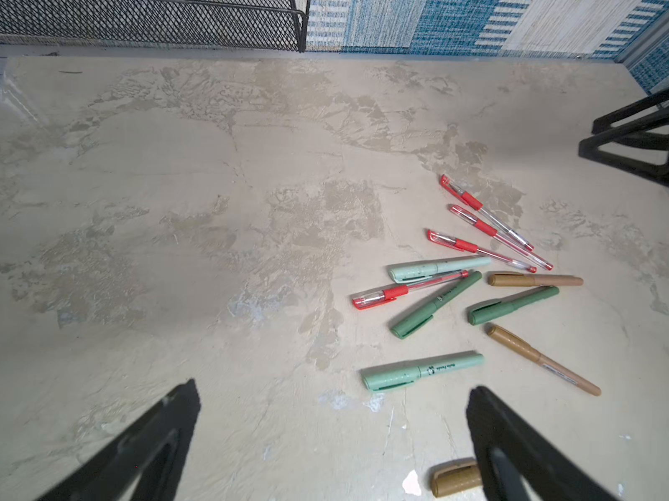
Q: the depth at the red pens at pixel (471, 201) in cm?
A: 38.7 centimetres.
Q: What is the distance between the camera and the caps at pixel (384, 378) in cm?
A: 27.9 centimetres.
Q: Is distance camera to the spot at pixel (31, 130) smaller than 20 centimetres? Answer yes or no.
A: No.
Q: Quick one: depth of the spot at pixel (102, 109) in cm?
A: 33.7 centimetres.
Q: I want to know how far the spot at pixel (414, 373) is from the camera. (Unit: cm)
A: 28.5 centimetres.
Q: Tell me how far into the scene the spot at pixel (308, 114) sits, measured from the camera. (Unit: cm)
A: 39.5 centimetres.
Q: Is the spot at pixel (415, 156) nearer the camera than the spot at pixel (456, 94), or is it the reverse?
A: The spot at pixel (415, 156).
